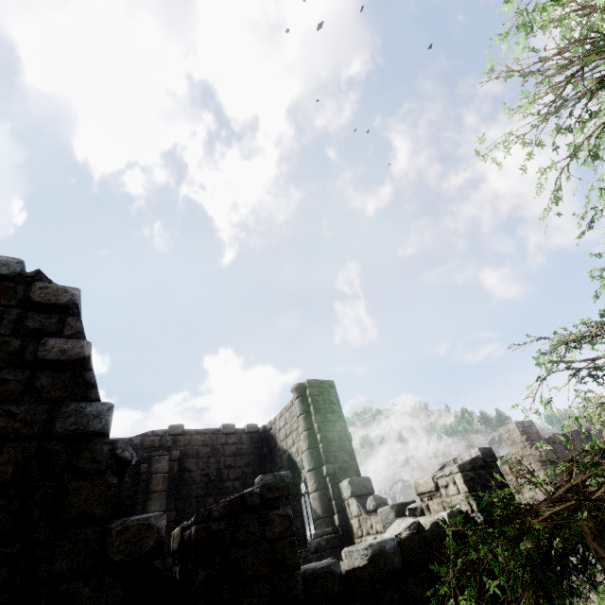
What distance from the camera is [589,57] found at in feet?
6.17

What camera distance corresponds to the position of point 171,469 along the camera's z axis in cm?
1185

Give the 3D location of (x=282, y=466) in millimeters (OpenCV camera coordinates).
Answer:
(-856, 6904, 12734)

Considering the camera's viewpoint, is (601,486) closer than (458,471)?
Yes

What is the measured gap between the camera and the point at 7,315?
14.4ft

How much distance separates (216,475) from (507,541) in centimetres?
1295

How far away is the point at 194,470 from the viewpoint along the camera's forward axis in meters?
12.4

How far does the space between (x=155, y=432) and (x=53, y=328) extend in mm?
9811

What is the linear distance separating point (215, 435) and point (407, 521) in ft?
33.9

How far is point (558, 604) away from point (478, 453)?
15.6ft

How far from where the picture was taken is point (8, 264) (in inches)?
188

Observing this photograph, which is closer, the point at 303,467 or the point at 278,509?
the point at 278,509

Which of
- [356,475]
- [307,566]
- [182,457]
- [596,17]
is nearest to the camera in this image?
[596,17]

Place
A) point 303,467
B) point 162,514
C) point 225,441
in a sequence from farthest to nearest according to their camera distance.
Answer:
point 225,441 > point 303,467 > point 162,514

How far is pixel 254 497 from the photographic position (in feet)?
13.3

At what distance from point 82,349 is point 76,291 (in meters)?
1.12

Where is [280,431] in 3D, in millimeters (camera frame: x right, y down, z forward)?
(-982, 5705, 13375)

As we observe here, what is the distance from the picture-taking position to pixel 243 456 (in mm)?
13656

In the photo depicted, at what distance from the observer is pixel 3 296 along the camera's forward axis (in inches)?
177

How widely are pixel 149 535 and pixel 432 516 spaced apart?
16.4 ft

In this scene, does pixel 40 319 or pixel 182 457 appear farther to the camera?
pixel 182 457

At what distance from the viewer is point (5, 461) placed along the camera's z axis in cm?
347

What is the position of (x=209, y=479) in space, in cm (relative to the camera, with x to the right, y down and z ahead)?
(-384, 732, 1248)
